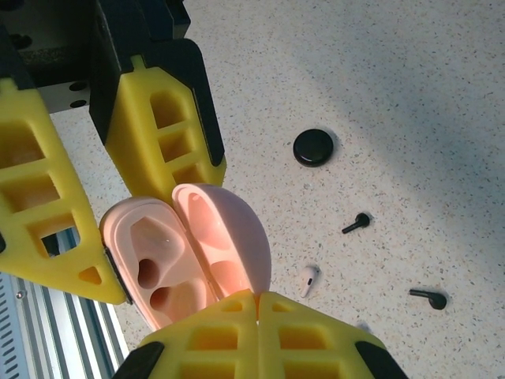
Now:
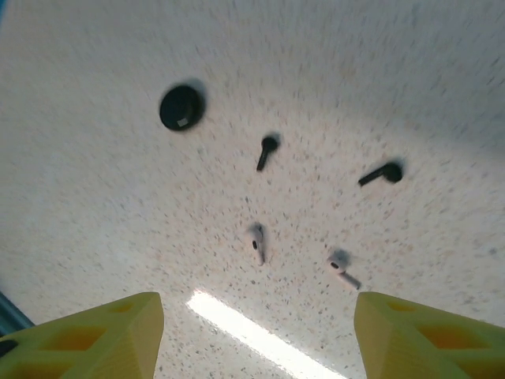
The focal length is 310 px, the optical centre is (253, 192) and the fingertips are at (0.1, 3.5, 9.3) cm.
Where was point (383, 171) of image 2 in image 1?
[431, 296]
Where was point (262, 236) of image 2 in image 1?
[315, 278]
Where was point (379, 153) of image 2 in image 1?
[436, 281]
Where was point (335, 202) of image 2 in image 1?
[384, 292]
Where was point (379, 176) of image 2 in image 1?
[425, 297]
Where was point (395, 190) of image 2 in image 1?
[431, 313]
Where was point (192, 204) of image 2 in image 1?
[275, 218]
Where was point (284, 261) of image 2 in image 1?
[320, 306]
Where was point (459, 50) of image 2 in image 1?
out of view
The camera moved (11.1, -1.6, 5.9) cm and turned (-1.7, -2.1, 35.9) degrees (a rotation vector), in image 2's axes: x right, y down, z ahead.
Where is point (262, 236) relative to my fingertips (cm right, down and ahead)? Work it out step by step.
In image 1: (315, 278)
Lens distortion: small
With the camera's turn undone = (315, 278) rotated by (1.7, 2.1, -35.9) degrees = (362, 213)
Parallax in x = 362 − 262 = 100 px
Pixels from centre = 362 − 253 = 109 px
Depth = (focal length × move right − pixels from centre × move ahead) ÷ parallax = (310 × 11.1 − 109 × 5.9) ÷ 100 = (3441 − 643.1) ÷ 100 = 2797.9 ÷ 100 = 28.0 cm
Right of the camera = (x − centre x) × depth ÷ focal length = (262 − 253) × 28.0 ÷ 310 = 0.8 cm
Down from the camera = (y − centre y) × depth ÷ focal length = (236 − 192) × 28.0 ÷ 310 = 4.0 cm
Offset = (right, down, depth) − fingertips = (0.8, 4.0, 28.0) − (0.1, 3.5, 9.3) = (0.7, 0.5, 18.7) cm
Between the fingers? no
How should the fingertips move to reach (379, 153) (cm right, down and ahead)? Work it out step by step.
In image 1: (436, 281)
Lens distortion: small
With the camera's turn undone = (436, 281) rotated by (1.7, 2.1, -35.9) degrees = (466, 144)
Parallax in x = 466 − 379 = 87 px
Pixels from centre = 466 − 253 = 213 px
Depth = (focal length × move right − pixels from centre × move ahead) ÷ parallax = (310 × 11.1 − 213 × 5.9) ÷ 87 = (3441 − 1256.7) ÷ 87 = 2184.3 ÷ 87 = 25.1 cm
Right of the camera = (x − centre x) × depth ÷ focal length = (379 − 253) × 25.1 ÷ 310 = 10.2 cm
Down from the camera = (y − centre y) × depth ÷ focal length = (153 − 192) × 25.1 ÷ 310 = -3.2 cm
Offset = (right, down, depth) − fingertips = (10.2, -3.2, 25.1) − (0.1, 3.5, 9.3) = (10.1, -6.7, 15.8) cm
Between the fingers? no
